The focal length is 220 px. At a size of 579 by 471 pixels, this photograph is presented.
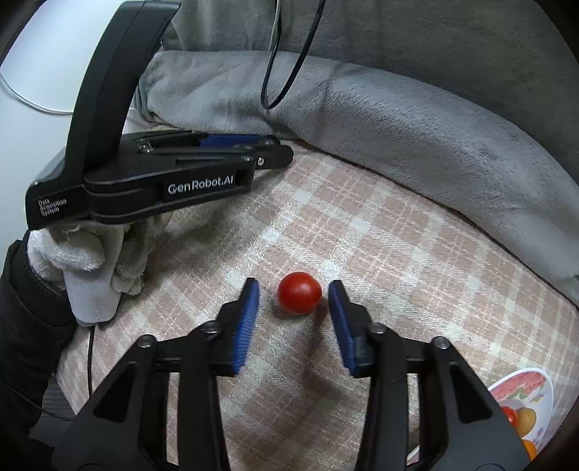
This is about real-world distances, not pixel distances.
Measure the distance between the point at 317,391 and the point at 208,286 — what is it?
101 millimetres

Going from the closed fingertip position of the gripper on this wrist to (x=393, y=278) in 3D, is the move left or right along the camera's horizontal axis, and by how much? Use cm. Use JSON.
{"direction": "right", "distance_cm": 6.5}

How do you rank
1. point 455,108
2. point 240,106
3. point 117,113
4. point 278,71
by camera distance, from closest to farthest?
point 117,113 → point 455,108 → point 278,71 → point 240,106

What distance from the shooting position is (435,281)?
4.90 inches

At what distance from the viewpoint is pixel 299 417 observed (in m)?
0.100

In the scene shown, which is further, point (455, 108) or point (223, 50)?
point (223, 50)

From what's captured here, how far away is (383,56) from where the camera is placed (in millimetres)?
122

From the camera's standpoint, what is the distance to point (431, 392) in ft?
0.152

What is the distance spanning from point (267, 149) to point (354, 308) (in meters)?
0.116

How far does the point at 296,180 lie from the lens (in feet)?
0.566

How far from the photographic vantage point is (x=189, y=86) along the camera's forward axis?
0.662ft

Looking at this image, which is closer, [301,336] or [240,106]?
[301,336]

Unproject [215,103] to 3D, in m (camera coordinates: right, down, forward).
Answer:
(-0.077, -0.129, 0.194)

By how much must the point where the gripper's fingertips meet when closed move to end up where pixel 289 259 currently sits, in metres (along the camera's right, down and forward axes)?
(-0.002, -0.016, 0.017)

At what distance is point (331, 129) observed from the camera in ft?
0.508

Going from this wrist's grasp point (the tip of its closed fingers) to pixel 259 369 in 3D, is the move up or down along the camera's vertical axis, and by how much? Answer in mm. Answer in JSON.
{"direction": "down", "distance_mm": 50}

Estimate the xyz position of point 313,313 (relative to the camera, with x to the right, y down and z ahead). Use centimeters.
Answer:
(1.4, 5.2, 13.0)

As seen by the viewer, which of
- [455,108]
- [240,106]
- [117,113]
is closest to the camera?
[117,113]

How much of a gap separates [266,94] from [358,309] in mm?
170

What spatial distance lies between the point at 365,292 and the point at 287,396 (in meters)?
0.082

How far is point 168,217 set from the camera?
0.444 feet

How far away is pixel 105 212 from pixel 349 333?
105mm

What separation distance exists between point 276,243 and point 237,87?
5.96 inches

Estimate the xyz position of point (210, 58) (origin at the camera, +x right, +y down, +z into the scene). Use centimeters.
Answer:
(-9.2, -19.2, 18.6)

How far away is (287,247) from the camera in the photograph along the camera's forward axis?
150 millimetres

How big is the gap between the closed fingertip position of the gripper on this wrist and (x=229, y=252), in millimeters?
55

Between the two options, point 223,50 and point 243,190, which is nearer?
point 243,190
